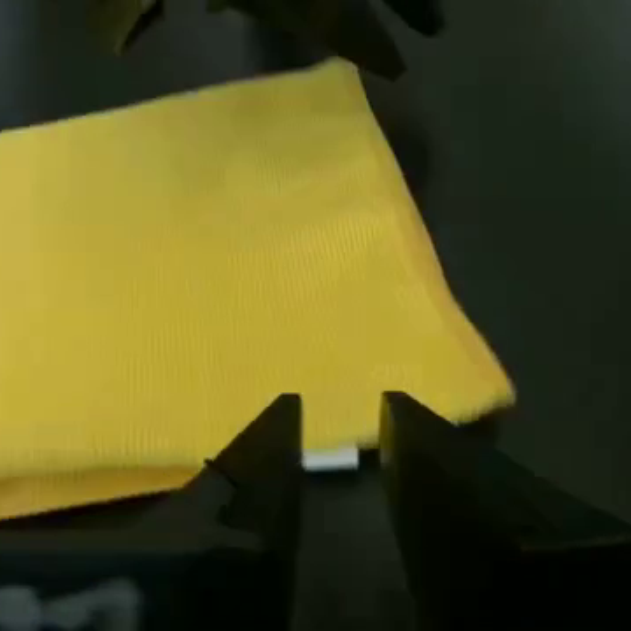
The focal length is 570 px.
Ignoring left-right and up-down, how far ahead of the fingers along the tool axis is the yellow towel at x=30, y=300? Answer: Around 106 mm.
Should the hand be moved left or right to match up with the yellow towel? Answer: Left.
